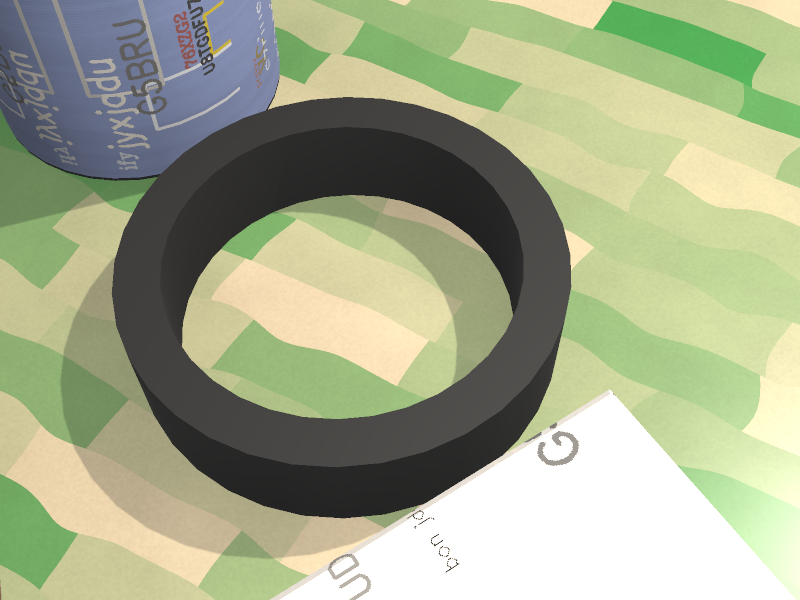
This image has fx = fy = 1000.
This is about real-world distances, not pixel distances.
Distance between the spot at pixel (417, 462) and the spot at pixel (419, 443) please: 0.004 m.
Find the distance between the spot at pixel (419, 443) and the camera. 0.184 m.
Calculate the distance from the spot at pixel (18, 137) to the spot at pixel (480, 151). 0.119 m.
